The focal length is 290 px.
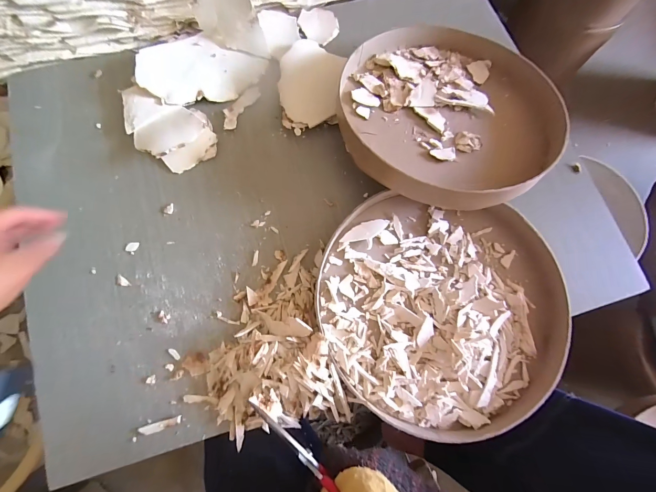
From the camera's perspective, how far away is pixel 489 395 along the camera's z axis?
0.345 metres

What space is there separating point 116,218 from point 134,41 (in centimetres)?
30.8

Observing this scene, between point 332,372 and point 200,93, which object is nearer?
point 332,372

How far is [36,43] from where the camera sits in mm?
445

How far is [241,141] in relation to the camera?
0.444 metres

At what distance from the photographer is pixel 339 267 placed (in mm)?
394

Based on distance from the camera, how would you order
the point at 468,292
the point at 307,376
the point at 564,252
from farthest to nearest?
the point at 564,252
the point at 468,292
the point at 307,376

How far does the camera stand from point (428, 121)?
1.363ft

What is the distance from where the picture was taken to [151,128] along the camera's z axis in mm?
427

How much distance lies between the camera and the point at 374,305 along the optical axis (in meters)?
0.380

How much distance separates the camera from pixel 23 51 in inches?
17.82

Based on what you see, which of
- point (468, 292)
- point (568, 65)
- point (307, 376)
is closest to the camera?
point (307, 376)

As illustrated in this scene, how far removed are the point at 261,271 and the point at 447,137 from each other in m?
0.317

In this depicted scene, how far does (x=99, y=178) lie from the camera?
0.426 m

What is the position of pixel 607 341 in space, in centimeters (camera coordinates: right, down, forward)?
(65.5, 22.4, 68.8)

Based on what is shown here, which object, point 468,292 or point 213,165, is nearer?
point 468,292

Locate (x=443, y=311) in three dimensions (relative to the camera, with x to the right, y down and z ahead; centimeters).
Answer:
(14.6, 8.3, 37.1)

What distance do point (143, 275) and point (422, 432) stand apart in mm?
403

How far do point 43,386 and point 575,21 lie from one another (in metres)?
1.361

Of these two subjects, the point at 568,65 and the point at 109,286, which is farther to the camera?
the point at 568,65

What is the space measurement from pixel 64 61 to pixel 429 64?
57.4cm

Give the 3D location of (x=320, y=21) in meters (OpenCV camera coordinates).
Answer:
(-0.013, -0.377, 0.493)

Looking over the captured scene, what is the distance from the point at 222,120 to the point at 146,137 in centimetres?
10.7
